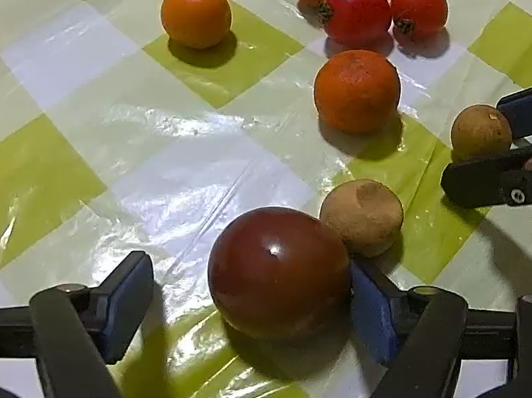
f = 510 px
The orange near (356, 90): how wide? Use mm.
35
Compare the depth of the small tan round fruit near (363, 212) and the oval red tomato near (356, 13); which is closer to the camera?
small tan round fruit
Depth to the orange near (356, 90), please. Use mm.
190
